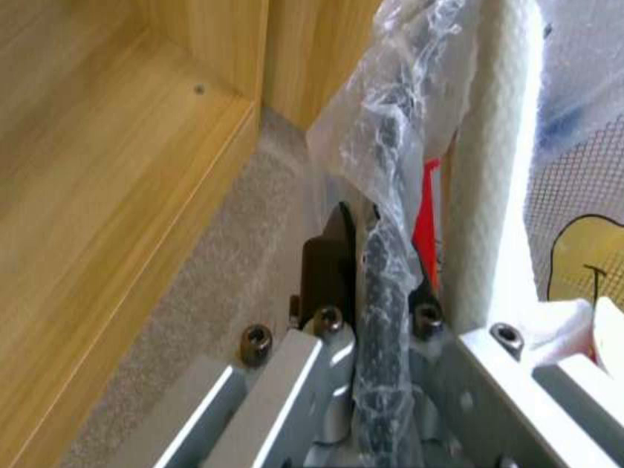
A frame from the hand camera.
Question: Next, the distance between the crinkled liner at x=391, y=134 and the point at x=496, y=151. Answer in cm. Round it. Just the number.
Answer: 3

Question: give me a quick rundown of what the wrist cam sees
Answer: The grey gripper fingers are at the bottom, with clear crinkled plastic around something dark between them. Light wood panels and a speckled beige surface are on the left. On the right there's white textured fabric, a bit of red, and mesh with a yellow cartoon-like shape.

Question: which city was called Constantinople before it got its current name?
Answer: Istanbul was formerly called Constantinople.

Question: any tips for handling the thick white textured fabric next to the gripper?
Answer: It looks soft, so pinch a fold of it gently and lift slowly so it doesn't snag on the finger screws.

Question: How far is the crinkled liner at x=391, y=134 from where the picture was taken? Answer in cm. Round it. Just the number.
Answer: 11

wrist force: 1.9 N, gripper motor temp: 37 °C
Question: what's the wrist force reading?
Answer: 1.9 N

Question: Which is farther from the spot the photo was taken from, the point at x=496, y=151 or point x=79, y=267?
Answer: point x=79, y=267

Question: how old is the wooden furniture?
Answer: Can't tell from a photo.

